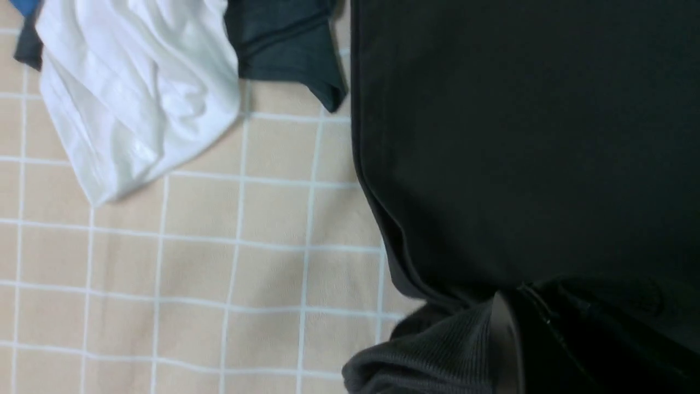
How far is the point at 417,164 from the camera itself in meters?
0.291

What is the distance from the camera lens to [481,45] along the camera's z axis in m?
0.285

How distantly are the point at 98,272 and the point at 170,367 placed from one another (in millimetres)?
75

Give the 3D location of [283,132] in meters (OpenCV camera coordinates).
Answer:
(-0.041, -0.043, 0.299)

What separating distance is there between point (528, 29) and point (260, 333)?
24.1cm

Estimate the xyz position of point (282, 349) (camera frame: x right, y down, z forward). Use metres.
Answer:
(-0.043, 0.092, 0.309)

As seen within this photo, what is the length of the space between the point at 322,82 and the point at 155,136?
0.341 feet

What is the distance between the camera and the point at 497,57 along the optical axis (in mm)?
284

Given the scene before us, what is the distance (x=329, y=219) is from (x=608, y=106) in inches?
6.79

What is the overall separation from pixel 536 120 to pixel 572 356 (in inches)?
8.66

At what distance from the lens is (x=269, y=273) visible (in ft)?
1.004

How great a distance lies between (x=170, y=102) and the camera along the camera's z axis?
28.9 cm

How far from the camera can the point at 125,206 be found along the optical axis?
1.014 ft

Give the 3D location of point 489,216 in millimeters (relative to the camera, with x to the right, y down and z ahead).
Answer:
(80, 8, 286)

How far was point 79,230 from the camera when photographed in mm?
313

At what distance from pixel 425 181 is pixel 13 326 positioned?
0.920 ft

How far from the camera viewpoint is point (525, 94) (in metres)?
0.283

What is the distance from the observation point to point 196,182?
1.000 feet
